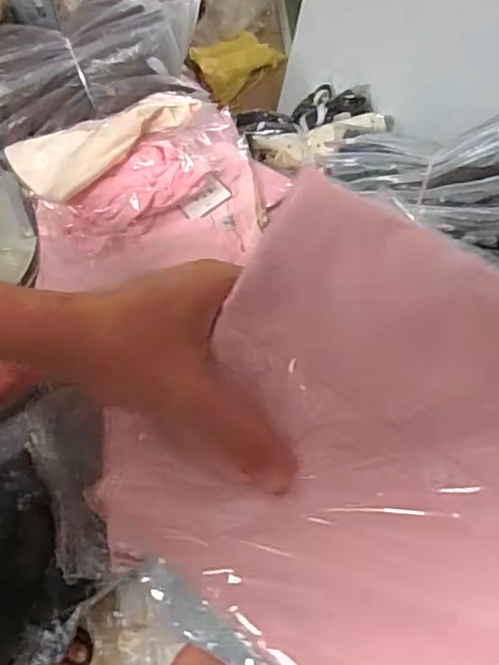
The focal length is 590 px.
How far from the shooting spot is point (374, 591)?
27.6 cm

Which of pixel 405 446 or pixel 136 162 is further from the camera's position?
pixel 136 162

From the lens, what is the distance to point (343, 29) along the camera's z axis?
2.839 ft

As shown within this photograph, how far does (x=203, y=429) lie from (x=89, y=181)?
41.7cm

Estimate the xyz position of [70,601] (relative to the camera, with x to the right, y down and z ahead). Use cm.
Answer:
(-31.2, 44.0, 105.7)

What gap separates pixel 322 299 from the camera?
0.961ft

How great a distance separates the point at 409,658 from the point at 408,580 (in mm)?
26

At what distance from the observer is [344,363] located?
0.29 meters

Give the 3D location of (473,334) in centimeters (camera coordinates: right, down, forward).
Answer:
(9.6, -0.3, 28.7)

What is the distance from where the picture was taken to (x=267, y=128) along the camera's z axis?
0.92 meters

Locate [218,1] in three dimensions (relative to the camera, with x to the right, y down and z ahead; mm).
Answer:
(-87, -937, 1536)

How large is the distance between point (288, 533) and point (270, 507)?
0.042 feet

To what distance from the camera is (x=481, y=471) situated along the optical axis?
287 mm

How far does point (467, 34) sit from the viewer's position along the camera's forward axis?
2.647 feet

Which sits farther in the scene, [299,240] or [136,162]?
[136,162]

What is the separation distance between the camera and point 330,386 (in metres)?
0.30

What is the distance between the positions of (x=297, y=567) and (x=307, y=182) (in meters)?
0.18

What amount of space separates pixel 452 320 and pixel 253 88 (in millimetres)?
1464

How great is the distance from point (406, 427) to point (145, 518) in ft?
0.41

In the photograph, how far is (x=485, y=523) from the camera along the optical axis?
0.28 metres
